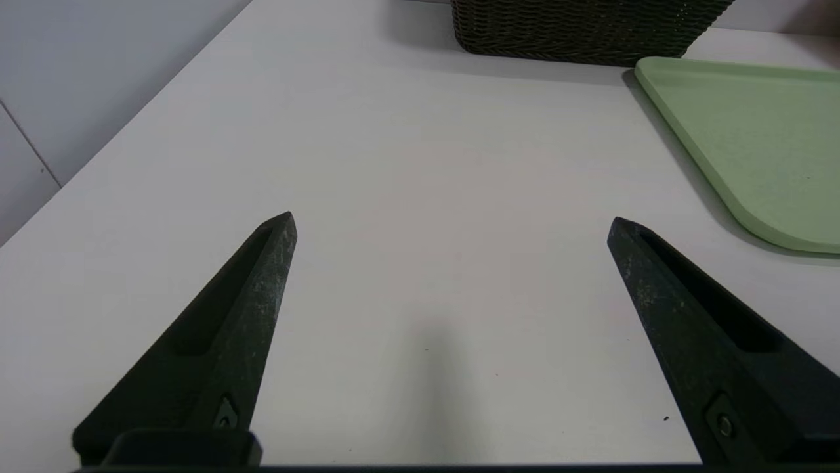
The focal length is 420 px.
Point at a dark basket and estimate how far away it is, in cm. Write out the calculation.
Pixel: (583, 29)
Edge pixels: (455, 33), (701, 33)
Size in the image = 701 - 455 = 246 px
Real size ~ 23.9 cm
Depth = focal length * real size / size in the image = 420 * 23.9 / 246 = 40.8 cm
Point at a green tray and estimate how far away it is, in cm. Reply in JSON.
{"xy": [755, 131], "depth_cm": 35.4}
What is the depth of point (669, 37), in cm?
40.8
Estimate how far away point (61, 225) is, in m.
0.235
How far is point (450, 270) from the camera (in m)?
0.229
